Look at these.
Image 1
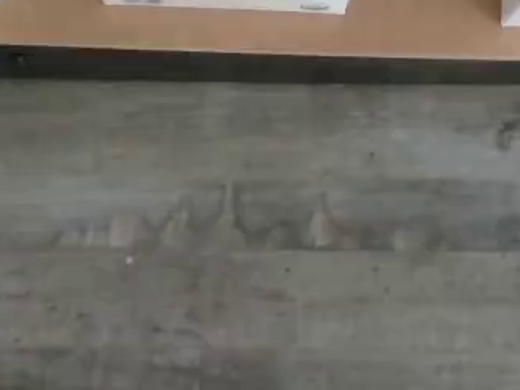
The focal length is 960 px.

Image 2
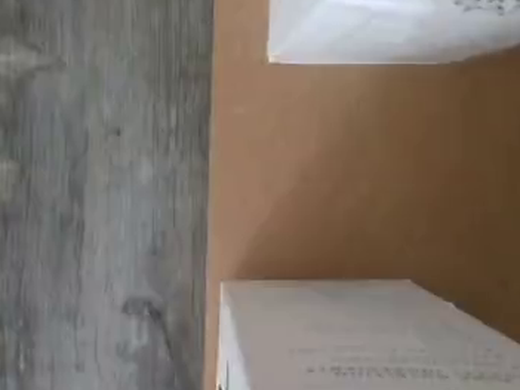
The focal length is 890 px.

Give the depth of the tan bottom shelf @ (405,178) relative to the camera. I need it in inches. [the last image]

Judging by eye, the tan bottom shelf @ (405,178) is 12.3 in from the camera.

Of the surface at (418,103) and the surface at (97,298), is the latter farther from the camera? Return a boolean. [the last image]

True

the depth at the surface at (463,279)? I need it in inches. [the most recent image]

The surface at (463,279) appears at a camera distance of 12.4 in.

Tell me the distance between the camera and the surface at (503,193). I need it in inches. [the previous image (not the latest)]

The camera depth at the surface at (503,193) is 21.4 in.

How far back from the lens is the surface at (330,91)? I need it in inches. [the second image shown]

From where the picture was taken, the surface at (330,91) is about 12.1 in away.

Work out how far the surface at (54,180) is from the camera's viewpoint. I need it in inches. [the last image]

The camera sees the surface at (54,180) at a depth of 14.7 in.

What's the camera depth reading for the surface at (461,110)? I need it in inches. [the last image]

The range from the camera to the surface at (461,110) is 12.2 in.

